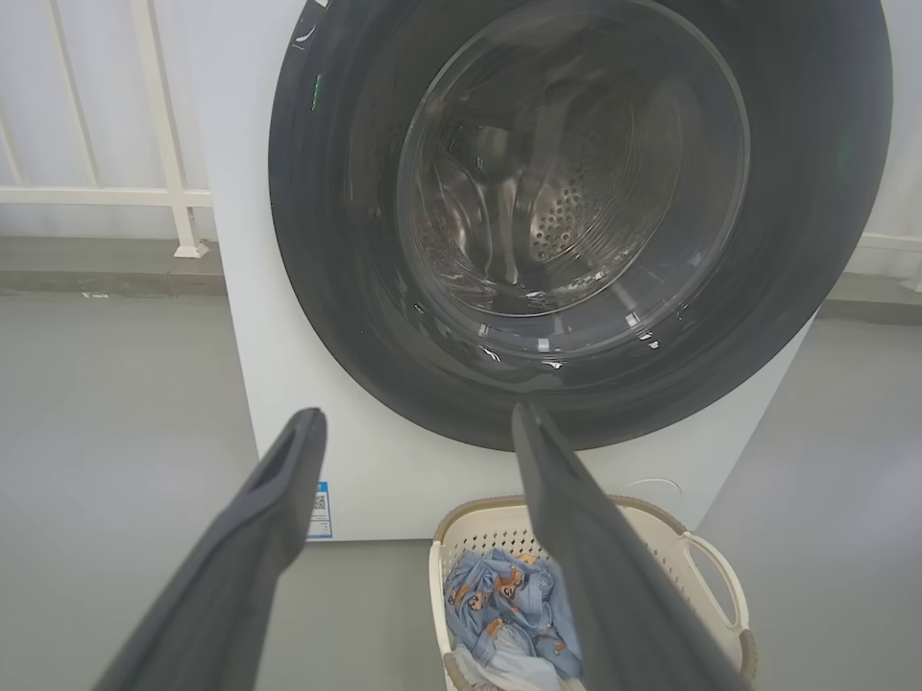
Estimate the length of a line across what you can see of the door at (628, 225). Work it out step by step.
Physical span ≈ 45.8 cm
Edge pixels: (275, 225), (863, 225)
Span in pixels = 863 − 275 = 588 px
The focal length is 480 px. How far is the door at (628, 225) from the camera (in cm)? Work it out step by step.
Depth = focal length × physical span ÷ span in pixels = 480 × 45.8 ÷ 588 = 37.4 cm
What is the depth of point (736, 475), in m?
0.765
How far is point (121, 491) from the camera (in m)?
0.651
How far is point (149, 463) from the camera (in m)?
0.700
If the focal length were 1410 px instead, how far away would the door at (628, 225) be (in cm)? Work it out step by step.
Depth = focal length × physical span ÷ span in pixels = 1410 × 45.8 ÷ 588 = 109.8 cm
